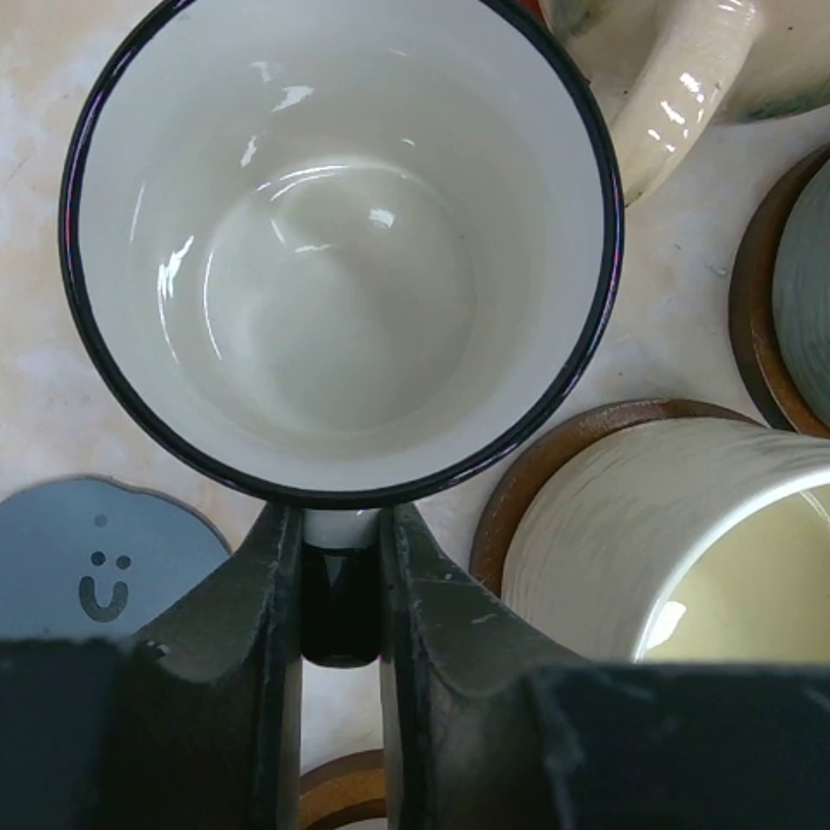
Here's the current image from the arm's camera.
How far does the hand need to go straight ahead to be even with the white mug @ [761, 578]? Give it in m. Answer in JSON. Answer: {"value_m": 0.024}
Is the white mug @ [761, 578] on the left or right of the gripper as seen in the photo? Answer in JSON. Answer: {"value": "right"}
